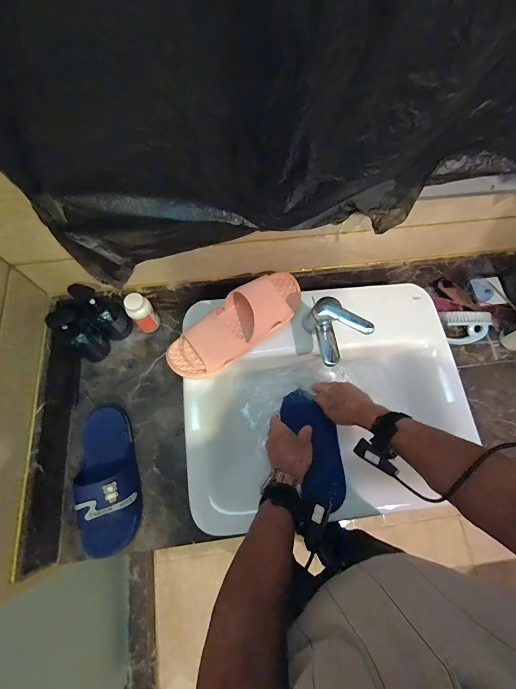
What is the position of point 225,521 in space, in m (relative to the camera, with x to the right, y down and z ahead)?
(-0.056, 0.307, 0.551)

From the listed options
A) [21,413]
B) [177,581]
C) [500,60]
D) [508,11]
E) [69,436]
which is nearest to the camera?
[508,11]

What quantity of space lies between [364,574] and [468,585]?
9.8 centimetres

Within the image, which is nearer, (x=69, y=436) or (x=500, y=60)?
(x=500, y=60)

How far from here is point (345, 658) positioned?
0.24 metres

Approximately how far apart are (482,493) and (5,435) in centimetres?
69.6

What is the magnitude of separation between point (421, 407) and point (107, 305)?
702 mm

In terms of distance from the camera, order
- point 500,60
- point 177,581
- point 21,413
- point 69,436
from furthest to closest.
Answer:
point 177,581 > point 69,436 > point 21,413 > point 500,60

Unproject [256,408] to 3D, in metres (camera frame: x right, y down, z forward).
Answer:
(-0.003, 0.137, 0.677)

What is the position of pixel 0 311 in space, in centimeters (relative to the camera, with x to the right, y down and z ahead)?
(-43.5, -5.6, 53.3)

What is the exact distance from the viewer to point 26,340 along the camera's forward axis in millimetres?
585

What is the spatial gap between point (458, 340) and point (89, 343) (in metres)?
0.85

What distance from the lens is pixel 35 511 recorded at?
556mm

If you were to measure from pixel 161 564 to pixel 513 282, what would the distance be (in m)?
1.44

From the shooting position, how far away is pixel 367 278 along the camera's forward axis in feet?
2.43

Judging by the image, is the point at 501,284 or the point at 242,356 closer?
the point at 242,356

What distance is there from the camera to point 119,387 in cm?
71.0

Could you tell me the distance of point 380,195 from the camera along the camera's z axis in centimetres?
43.8

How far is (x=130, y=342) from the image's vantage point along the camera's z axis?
75.2 centimetres

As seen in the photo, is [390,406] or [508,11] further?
[390,406]

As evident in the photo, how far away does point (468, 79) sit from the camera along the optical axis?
1.033 feet

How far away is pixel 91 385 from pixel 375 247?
689 mm

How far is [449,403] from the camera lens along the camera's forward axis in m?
0.63
